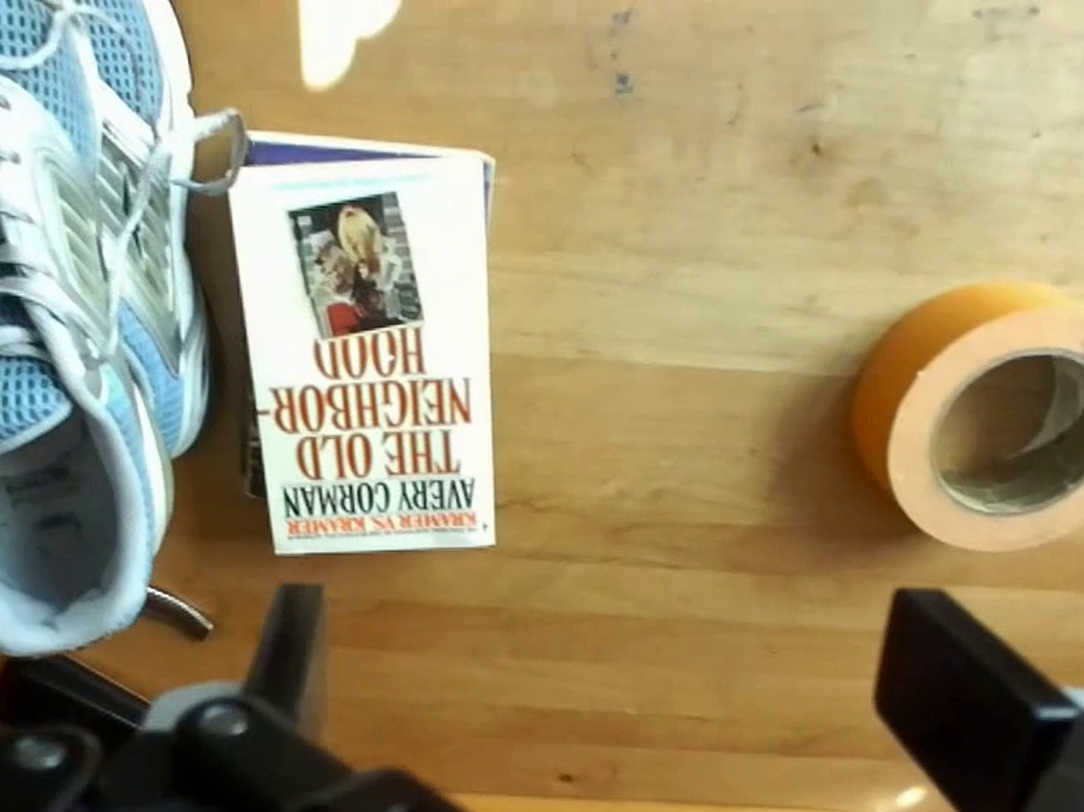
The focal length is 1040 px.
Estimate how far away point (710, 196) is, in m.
0.470
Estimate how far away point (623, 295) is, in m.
0.491
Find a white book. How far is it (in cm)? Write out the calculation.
Location: (361, 213)
Endpoints: (360, 142), (364, 551)
Size in the image = √((364 − 360)² + (551 − 142)²) = 409 px
Real size ≈ 18.5 cm
Depth = focal length × real size ÷ size in the image = 1040 × 18.5 ÷ 409 = 47.0 cm
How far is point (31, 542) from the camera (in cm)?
38.9
